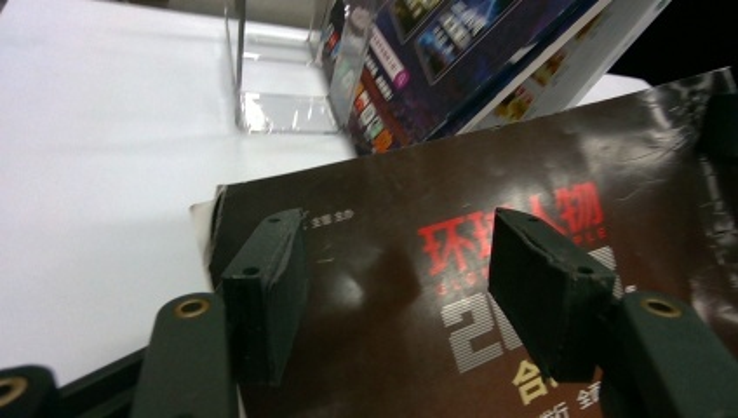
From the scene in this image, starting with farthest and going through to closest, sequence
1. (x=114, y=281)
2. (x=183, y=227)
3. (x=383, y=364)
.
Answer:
1. (x=183, y=227)
2. (x=114, y=281)
3. (x=383, y=364)

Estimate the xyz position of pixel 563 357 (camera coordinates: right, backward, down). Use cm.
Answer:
(3.6, -7.0, 2.8)

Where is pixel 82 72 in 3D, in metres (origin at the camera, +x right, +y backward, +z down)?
(-0.204, -0.266, -0.098)

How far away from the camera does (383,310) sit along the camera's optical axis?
0.367ft

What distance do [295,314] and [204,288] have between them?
0.417 ft

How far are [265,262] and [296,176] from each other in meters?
0.05

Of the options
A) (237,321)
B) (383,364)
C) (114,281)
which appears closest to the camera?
(237,321)

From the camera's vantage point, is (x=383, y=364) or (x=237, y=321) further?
(x=383, y=364)

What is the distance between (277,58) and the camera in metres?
0.35

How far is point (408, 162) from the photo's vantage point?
12.6 centimetres

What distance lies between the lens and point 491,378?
119 millimetres

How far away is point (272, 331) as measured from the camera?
0.07 metres

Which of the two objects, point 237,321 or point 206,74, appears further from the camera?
point 206,74

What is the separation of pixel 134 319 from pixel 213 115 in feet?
0.52

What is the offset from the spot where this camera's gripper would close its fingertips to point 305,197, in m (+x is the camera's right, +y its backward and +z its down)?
(-0.029, -0.001, -0.011)

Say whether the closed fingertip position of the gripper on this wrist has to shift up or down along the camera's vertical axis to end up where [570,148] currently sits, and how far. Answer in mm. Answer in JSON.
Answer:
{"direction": "up", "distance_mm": 31}

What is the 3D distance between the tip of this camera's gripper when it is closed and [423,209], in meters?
0.01

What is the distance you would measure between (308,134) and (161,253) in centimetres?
13.9

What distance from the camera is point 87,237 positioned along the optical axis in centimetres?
19.1

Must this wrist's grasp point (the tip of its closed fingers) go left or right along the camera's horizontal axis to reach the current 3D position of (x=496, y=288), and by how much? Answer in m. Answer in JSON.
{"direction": "right", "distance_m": 0.023}

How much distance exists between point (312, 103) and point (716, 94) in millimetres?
250

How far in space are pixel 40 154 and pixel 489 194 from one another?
0.25 metres

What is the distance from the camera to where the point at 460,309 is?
120 mm

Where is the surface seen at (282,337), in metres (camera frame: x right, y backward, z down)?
(-0.017, -0.076, 0.026)

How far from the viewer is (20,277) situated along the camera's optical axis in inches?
6.70

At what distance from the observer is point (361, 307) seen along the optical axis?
0.11 metres

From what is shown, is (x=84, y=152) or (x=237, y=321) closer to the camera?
(x=237, y=321)
